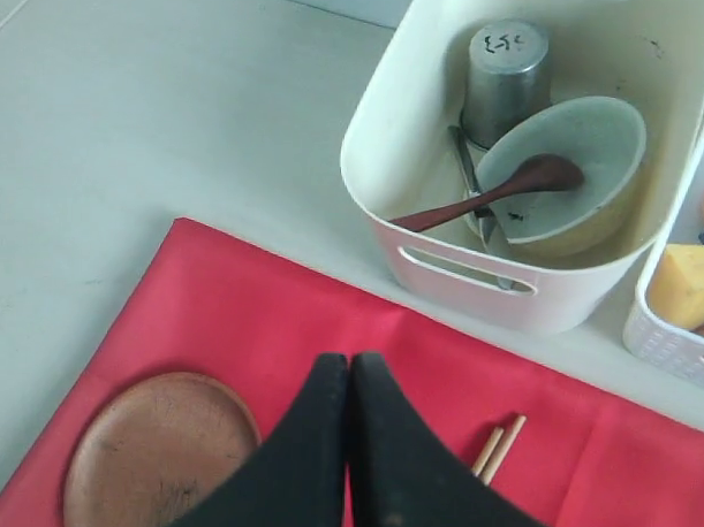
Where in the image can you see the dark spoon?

(485,195)

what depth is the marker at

not in this picture

